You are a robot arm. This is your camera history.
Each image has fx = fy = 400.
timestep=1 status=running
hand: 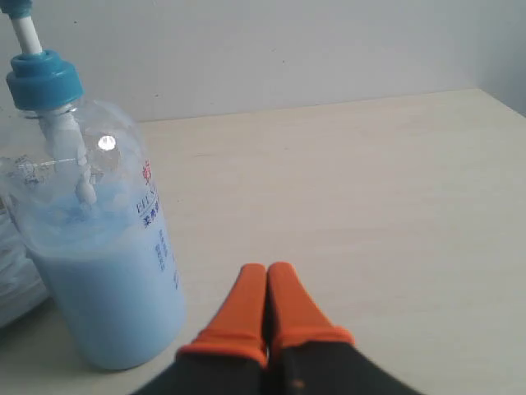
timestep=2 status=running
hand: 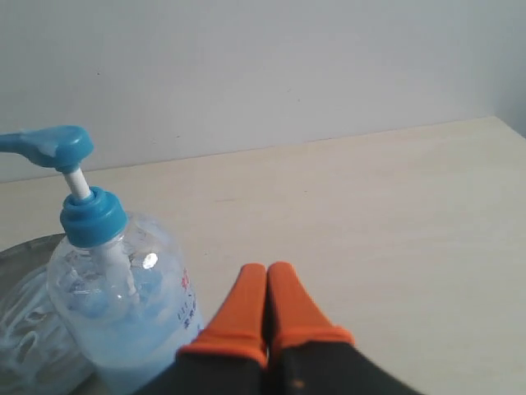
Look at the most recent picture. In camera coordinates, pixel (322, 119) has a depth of 67.1 cm.
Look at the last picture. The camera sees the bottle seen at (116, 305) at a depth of 24.5 cm.
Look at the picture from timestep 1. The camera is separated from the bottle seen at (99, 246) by 23.9 cm.
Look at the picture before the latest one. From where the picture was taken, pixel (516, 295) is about 33.2 cm away.
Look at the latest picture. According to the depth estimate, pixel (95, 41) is 57.9 cm from the camera.
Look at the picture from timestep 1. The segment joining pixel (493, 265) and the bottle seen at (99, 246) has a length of 32.5 cm.
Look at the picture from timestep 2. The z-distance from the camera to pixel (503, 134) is 63.8 cm.
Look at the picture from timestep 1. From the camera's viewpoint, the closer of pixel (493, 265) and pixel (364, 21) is pixel (493, 265).
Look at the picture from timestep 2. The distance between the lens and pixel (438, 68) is 62.9 cm.
